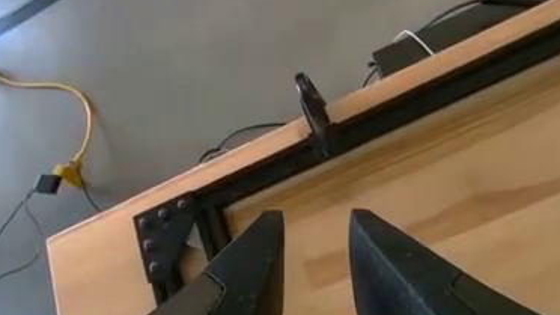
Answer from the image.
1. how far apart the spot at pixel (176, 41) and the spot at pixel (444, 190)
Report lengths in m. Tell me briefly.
Somewhere around 1.37 meters.
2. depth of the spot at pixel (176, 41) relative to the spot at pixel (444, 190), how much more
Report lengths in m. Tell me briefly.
Looks like 1.22 meters.
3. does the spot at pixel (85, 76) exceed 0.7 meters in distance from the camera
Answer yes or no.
Yes
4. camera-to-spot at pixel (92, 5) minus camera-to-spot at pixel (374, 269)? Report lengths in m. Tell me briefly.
About 1.69 meters.
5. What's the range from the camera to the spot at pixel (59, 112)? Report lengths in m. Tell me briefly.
The depth is 1.69 meters.
